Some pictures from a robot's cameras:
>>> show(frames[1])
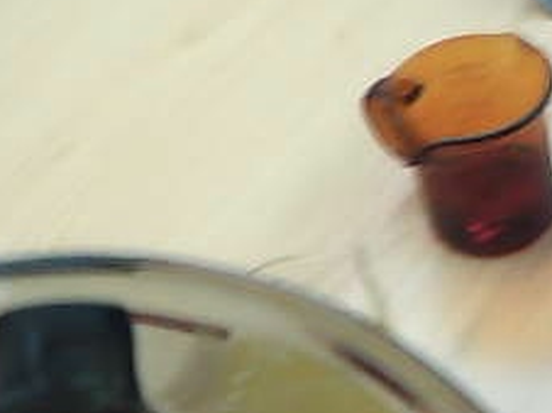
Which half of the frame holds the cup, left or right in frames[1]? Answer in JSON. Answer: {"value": "right"}
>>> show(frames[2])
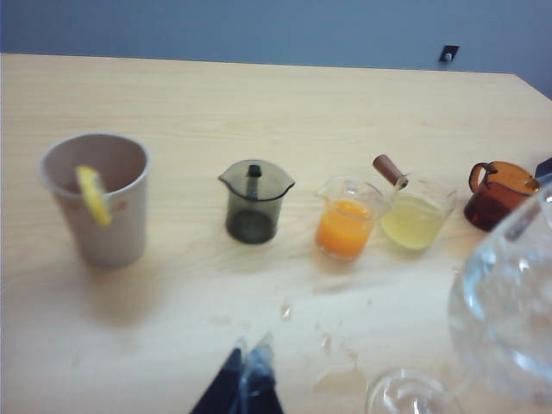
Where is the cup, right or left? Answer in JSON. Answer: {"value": "left"}
